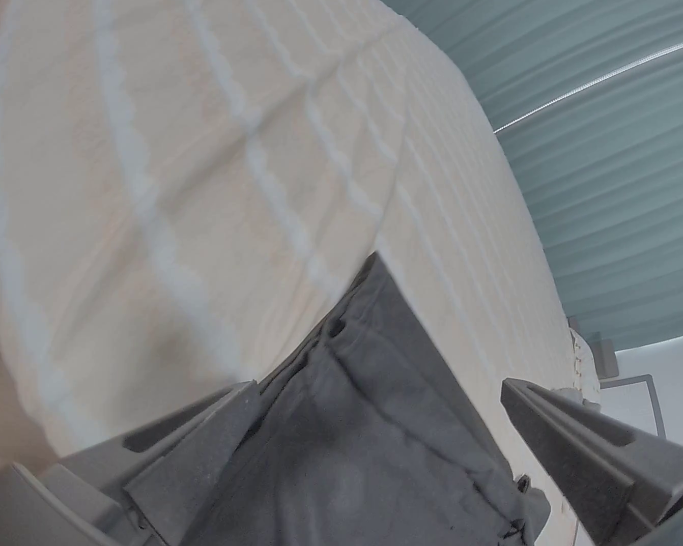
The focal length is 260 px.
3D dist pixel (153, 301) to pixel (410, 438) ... 18.8 centimeters
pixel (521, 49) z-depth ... 94.5 centimeters
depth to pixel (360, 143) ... 23.7 centimeters
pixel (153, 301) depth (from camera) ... 11.0 centimeters
